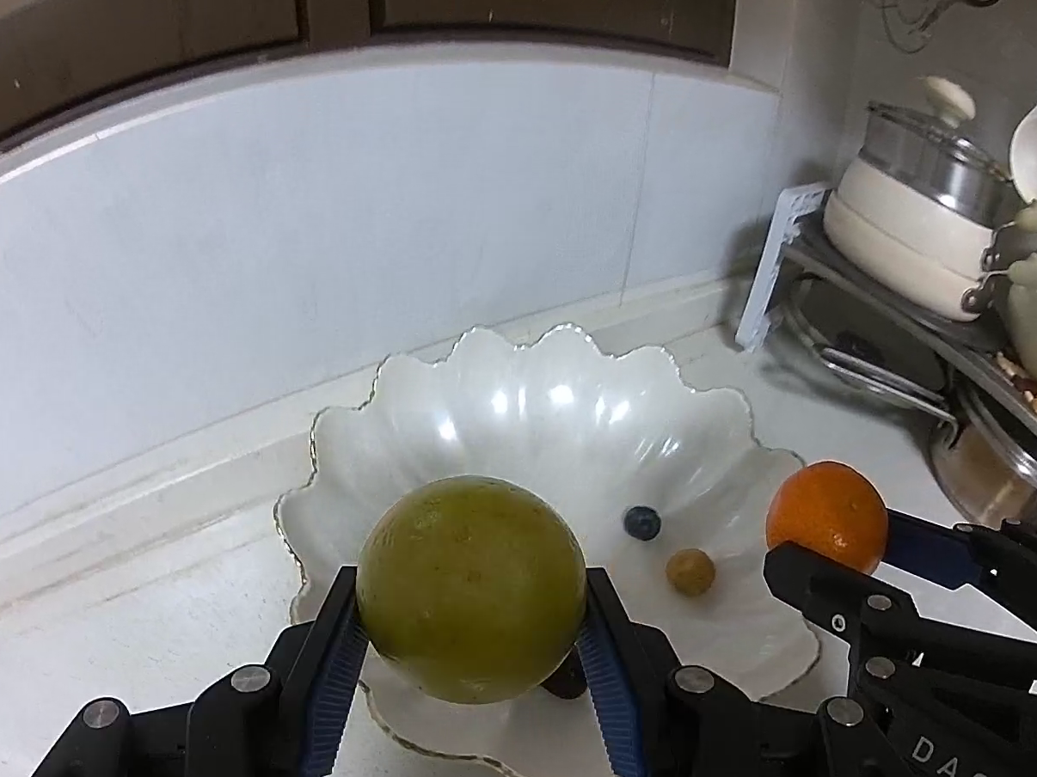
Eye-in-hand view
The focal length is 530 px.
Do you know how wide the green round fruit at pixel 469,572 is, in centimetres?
4.4
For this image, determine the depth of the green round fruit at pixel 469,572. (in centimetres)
8.7
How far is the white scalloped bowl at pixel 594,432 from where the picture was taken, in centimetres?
35.2
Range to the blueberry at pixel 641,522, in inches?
11.8
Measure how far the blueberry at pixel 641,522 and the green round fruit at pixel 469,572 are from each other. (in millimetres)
237
